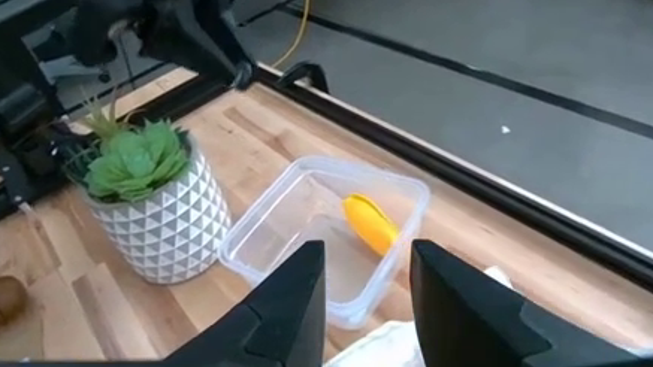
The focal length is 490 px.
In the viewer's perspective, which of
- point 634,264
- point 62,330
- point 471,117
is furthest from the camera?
point 471,117

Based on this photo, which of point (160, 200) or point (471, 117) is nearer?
point (160, 200)

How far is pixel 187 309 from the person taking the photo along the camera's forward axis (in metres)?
0.514

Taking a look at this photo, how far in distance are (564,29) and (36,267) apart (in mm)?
2628

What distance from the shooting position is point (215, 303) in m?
0.514

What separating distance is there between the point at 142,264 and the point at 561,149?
1716 millimetres

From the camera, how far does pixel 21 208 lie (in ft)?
2.291

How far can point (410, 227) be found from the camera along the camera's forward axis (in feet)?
1.475

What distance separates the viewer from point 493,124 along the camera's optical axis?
6.636 ft

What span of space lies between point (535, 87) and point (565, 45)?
1.314ft

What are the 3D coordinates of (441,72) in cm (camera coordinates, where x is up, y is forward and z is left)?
(55.4, 239.9, -57.1)

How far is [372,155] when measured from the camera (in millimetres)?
644

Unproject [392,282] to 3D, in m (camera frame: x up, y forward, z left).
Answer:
(-0.098, 0.481, -0.065)

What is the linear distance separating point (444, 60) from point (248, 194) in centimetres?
207.6

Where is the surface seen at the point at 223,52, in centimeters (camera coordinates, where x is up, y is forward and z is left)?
(10.4, 38.3, 8.2)

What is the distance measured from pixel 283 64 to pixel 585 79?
1558 mm

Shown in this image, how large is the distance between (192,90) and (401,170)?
17.49 inches

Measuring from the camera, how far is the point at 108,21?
35.7 cm

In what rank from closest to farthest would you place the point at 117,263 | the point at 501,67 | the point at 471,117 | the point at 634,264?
the point at 634,264 < the point at 117,263 < the point at 471,117 < the point at 501,67

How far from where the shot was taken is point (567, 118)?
6.416ft

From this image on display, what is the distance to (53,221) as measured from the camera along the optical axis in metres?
0.671

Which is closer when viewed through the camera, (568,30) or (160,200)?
(160,200)

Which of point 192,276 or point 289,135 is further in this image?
point 289,135
